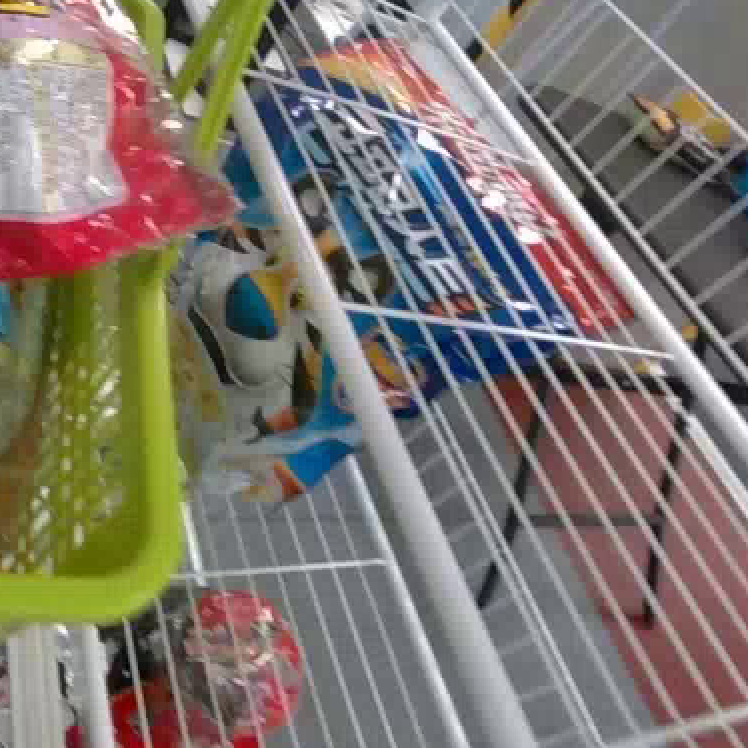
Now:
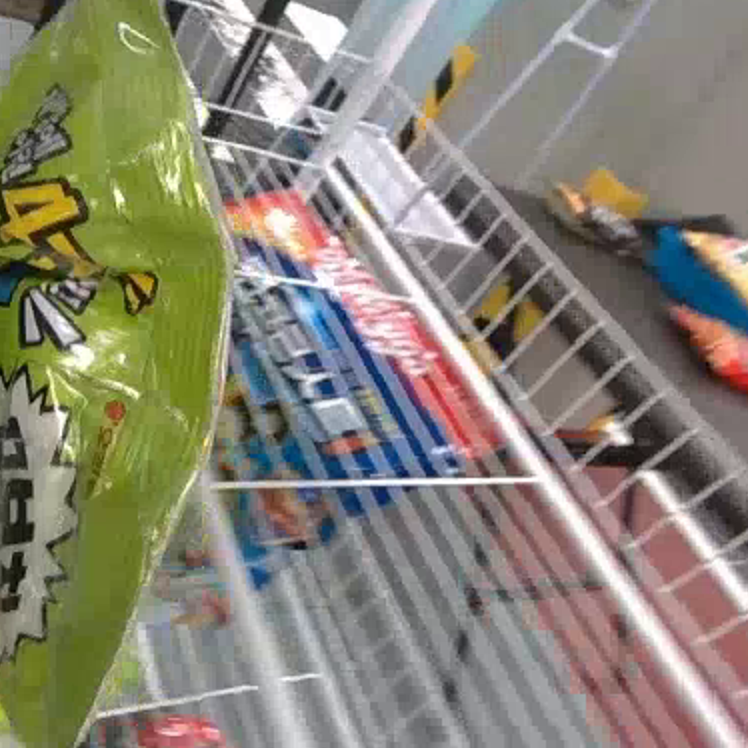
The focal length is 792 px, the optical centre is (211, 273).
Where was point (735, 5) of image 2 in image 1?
out of view
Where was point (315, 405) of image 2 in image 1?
[421, 262]
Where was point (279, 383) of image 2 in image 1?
[382, 236]
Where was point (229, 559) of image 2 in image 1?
[362, 382]
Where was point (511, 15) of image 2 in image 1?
out of view
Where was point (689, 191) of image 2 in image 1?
out of view
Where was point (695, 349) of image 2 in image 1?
out of view
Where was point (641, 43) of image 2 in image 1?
out of view
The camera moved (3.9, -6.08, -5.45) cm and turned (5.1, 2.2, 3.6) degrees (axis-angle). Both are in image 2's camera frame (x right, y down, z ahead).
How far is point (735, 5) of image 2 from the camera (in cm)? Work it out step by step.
In image 1: out of view, so can't triangulate
Depth ~ 151.1 cm
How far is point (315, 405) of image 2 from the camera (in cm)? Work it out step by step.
In image 1: (421, 262)
Lens distortion: small
Without the rotation = (421, 262) rotated by (-5.1, -2.2, -3.6) degrees = (390, 320)
Parallax in y = 320 - 405 = -85 px
Pixels from centre = 320 - 273 = 47 px
Depth = (focal length * move down - pixels from centre * move ahead) / parallax = (792 * (-6.08) - 47 * (-5.45)) / (-85) = (-4815.36 - (-256.15)) / (-85) = -4559.21 / (-85) = 53.6 cm
